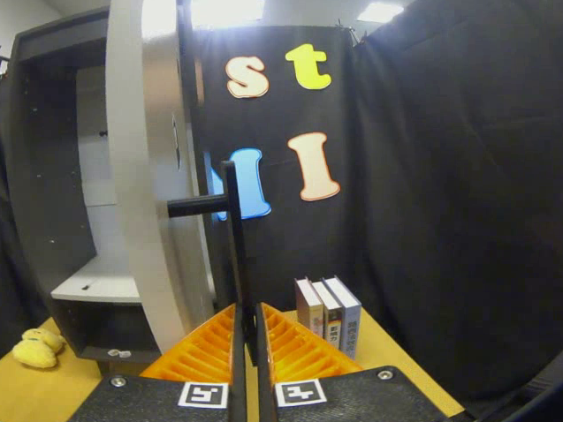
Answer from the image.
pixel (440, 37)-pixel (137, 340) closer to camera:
pixel (137, 340)
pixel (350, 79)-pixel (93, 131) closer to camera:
pixel (93, 131)
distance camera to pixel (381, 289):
47 in
